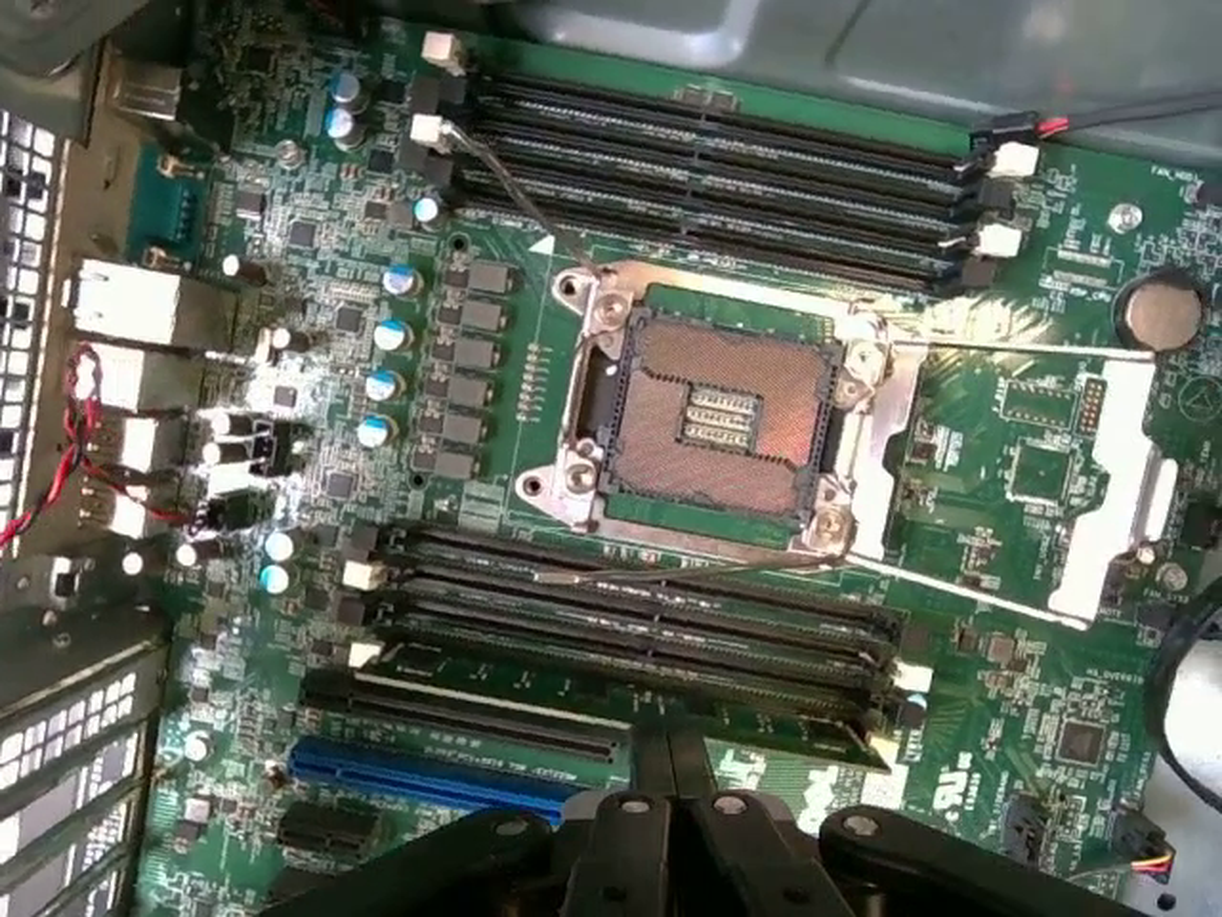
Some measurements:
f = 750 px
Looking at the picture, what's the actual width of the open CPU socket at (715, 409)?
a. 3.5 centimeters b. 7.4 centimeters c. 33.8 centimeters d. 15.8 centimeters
b. 7.4 centimeters
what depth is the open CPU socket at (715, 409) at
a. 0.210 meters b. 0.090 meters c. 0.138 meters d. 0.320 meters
a. 0.210 meters
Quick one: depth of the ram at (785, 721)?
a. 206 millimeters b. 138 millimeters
a. 206 millimeters
